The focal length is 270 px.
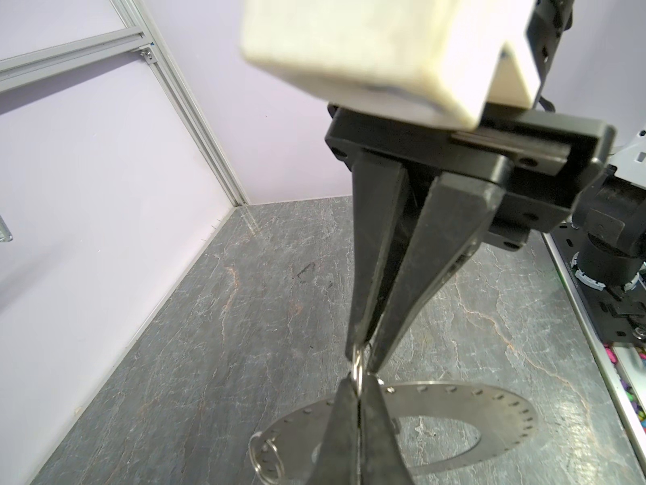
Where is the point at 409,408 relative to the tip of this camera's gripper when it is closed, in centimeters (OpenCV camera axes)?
(2.3, 0.9, 0.7)

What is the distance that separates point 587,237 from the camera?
319 millimetres

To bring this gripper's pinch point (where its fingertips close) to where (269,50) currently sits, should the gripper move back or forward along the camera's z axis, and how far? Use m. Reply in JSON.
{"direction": "back", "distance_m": 0.058}

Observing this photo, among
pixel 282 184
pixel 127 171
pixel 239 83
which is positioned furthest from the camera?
pixel 282 184

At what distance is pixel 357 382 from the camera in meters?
0.09

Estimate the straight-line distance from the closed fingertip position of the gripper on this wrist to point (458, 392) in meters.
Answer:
0.04

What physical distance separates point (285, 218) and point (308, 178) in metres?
0.13

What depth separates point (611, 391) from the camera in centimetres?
26.4

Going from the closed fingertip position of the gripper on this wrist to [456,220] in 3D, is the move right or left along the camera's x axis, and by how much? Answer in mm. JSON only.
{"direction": "right", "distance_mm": 35}

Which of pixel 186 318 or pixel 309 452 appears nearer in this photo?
pixel 309 452

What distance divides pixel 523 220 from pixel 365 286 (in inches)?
2.89

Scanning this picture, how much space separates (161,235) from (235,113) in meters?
0.31

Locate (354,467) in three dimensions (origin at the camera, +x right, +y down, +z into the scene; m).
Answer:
(0.007, 0.047, 0.061)

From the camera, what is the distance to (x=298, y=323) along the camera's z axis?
453 millimetres

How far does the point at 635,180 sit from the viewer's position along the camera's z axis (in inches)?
9.68

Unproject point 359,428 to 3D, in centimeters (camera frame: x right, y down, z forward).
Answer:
(1.1, 4.9, 7.7)

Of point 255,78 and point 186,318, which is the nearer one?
point 186,318

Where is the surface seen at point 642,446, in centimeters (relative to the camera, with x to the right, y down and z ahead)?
(30.6, 18.3, 22.8)

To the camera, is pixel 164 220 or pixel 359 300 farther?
pixel 164 220

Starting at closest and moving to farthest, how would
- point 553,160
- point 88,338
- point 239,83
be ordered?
point 553,160, point 88,338, point 239,83

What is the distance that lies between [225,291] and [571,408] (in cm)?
54.8

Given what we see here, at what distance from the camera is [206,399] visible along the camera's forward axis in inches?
16.18

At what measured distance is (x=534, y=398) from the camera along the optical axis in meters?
0.28

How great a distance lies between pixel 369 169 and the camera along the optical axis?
0.10 meters

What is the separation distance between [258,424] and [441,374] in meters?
0.24

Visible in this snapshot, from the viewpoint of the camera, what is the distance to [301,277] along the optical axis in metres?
0.53
